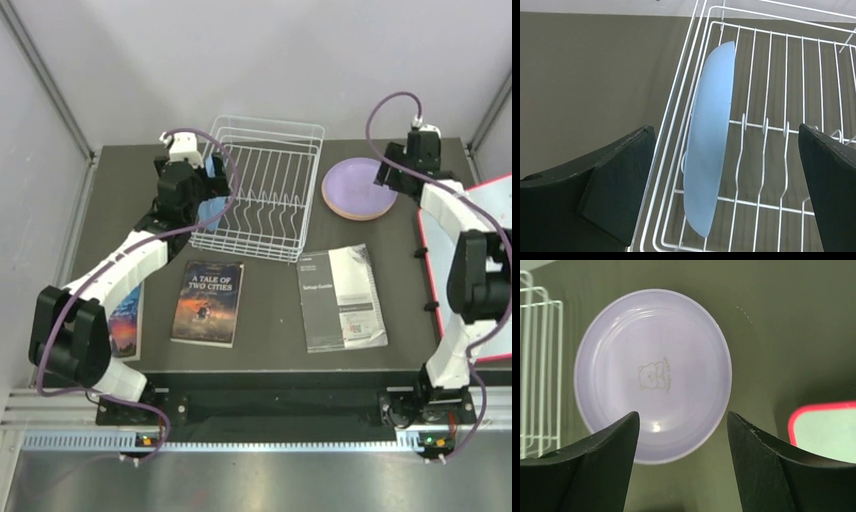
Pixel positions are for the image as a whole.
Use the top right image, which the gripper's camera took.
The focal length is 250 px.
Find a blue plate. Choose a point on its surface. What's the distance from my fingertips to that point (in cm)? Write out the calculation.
Where the fingertips would meet: pixel (725, 131), depth ≈ 14.9 cm
Blue plate: pixel (707, 143), depth ≈ 18.6 cm
Ahead = object depth − fingertip depth = 18.6 − 14.9 = 3.7 cm
Right of the fingertips ≈ -1.3 cm
Down from the fingertips ≈ 1.4 cm
Distance = √(ahead² + right² + down²) = √(3.7² + (-1.3)² + 1.4²) = 4.2 cm
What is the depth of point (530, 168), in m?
0.34
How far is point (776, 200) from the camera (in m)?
0.34
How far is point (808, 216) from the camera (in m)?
0.34
